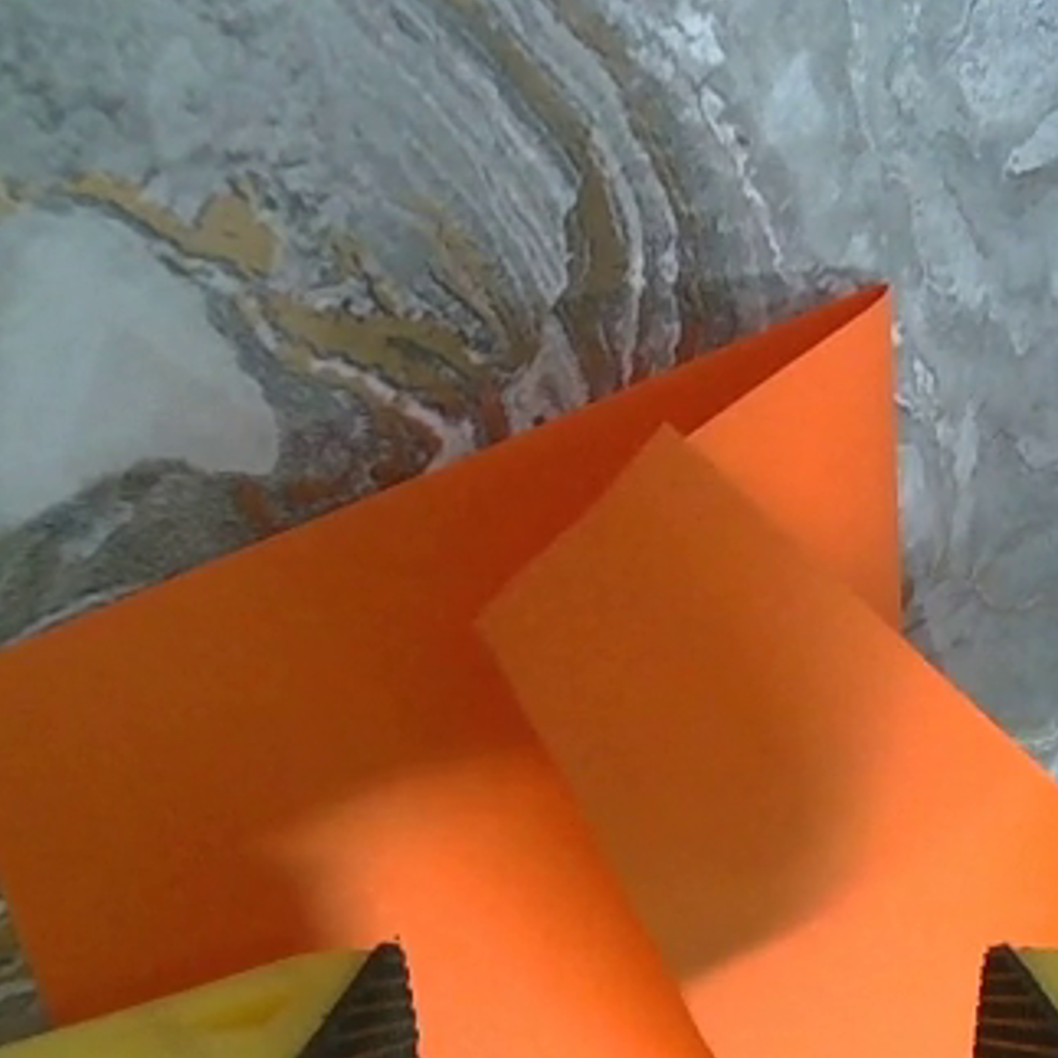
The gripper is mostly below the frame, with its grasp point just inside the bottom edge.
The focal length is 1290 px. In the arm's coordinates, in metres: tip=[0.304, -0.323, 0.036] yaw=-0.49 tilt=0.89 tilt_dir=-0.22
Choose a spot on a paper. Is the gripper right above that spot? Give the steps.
Paper: at (263, 761)
Going straight down, the gripper lands at: (516, 928)
Offset right in the image ~ -0.020 m
Offset up in the image ~ 0.021 m
Image right, in the arm's axes = (cos(yaw), sin(yaw)) = (cos(-0.49), sin(-0.49)) = (0.882, -0.471)
Image up, in the arm's axes = (-sin(yaw), cos(yaw)) = (0.471, 0.882)
Move = offset right * image right + offset up * image up = -0.020 * (0.882, -0.471) + 0.021 * (0.471, 0.882) = (-0.008, 0.028) m
Target = tip + move = (0.304, -0.323) + (-0.008, 0.028) = (0.296, -0.295) m
Distance to move = sqrt((-0.008)**2 + 0.028**2) = 0.029 m
Lined up (within 0.02 m)? 0.029 >= 0.02, so no
